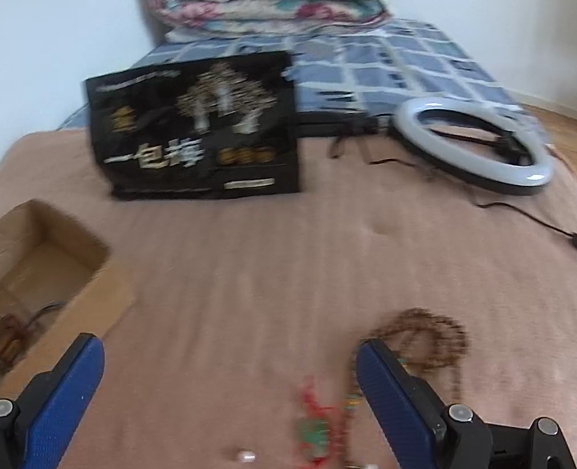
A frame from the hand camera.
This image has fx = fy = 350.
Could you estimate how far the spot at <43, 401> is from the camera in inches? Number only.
2.4
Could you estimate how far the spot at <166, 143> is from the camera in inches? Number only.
13.8
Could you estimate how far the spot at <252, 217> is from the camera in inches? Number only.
14.2
